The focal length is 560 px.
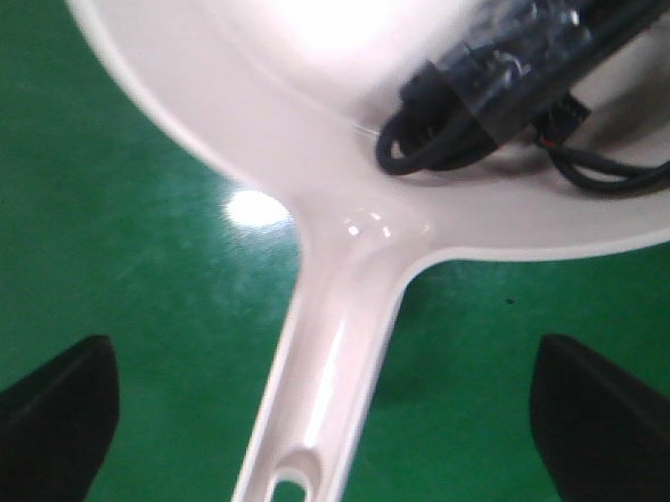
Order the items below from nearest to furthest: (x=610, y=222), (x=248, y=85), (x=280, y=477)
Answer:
(x=610, y=222)
(x=280, y=477)
(x=248, y=85)

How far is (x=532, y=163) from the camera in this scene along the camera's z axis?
19.4cm

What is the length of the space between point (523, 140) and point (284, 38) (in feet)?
0.309

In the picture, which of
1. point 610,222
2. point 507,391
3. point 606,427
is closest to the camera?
point 606,427

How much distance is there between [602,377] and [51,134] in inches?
9.50

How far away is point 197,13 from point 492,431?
20.3 centimetres

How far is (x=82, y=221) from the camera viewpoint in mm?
262

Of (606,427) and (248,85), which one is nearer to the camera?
(606,427)

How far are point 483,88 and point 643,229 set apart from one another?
6.1 cm

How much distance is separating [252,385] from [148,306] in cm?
6.2

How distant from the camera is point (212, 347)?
10.53 inches

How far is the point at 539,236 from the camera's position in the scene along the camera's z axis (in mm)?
151

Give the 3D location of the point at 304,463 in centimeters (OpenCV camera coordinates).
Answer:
(-0.9, 6.5, 17.6)

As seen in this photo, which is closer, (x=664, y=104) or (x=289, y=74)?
(x=664, y=104)

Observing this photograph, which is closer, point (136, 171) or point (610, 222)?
point (610, 222)

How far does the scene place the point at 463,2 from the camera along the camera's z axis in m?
0.189

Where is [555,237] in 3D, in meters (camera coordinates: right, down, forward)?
(0.058, -0.004, 0.149)

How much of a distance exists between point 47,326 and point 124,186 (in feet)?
0.313

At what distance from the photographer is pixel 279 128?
0.194 metres

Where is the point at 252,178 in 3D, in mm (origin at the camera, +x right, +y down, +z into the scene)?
(-25, -22, 170)

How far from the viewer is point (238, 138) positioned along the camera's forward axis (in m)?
0.180

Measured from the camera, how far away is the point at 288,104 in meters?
0.208

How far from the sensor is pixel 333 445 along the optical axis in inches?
6.85
